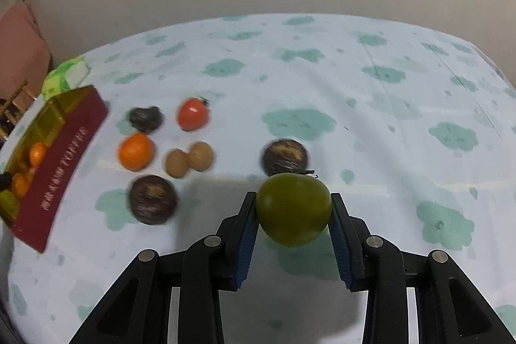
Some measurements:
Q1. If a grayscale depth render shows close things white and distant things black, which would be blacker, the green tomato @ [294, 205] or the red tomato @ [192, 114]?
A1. the red tomato

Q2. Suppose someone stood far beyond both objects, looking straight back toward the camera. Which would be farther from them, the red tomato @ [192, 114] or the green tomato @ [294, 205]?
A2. the green tomato

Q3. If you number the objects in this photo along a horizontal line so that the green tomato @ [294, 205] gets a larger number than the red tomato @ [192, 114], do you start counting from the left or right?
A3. left

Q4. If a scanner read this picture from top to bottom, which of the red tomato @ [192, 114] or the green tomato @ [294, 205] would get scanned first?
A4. the red tomato

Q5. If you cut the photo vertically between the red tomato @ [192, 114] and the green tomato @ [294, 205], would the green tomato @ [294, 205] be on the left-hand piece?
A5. no

